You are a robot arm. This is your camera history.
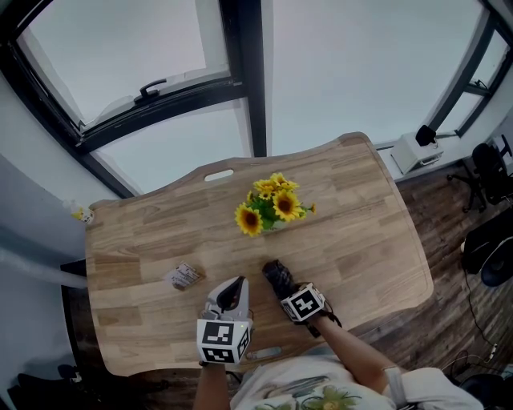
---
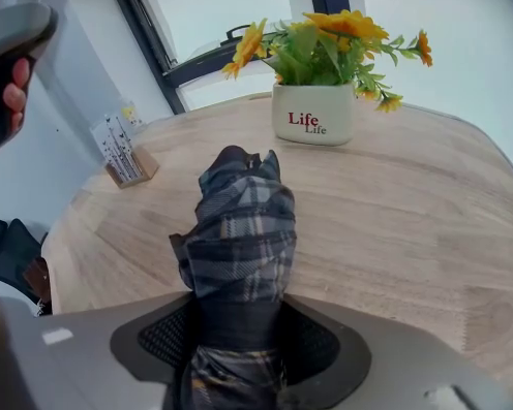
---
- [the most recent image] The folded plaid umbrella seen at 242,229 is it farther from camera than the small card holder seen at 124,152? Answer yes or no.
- no
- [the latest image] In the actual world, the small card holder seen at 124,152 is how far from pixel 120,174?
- Approximately 5.3 cm.
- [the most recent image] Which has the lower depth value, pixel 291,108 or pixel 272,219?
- Pixel 272,219, by the look of it.
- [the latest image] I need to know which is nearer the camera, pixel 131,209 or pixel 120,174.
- Pixel 131,209 is closer.
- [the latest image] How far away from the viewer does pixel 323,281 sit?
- 10.1 cm from the camera.
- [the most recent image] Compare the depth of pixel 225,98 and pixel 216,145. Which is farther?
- Pixel 225,98 is further away.
